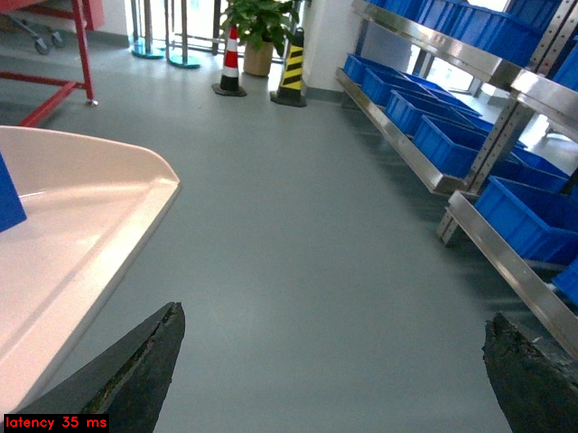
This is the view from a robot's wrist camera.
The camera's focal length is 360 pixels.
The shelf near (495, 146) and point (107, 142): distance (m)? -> 1.822 metres
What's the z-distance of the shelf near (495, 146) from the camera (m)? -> 1.710 metres
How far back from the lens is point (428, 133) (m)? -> 2.055 metres
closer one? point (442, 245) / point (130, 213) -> point (130, 213)
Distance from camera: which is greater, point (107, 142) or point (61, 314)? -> point (107, 142)
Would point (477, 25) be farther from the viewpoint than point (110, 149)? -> yes
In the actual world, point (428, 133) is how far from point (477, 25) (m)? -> 0.562 metres
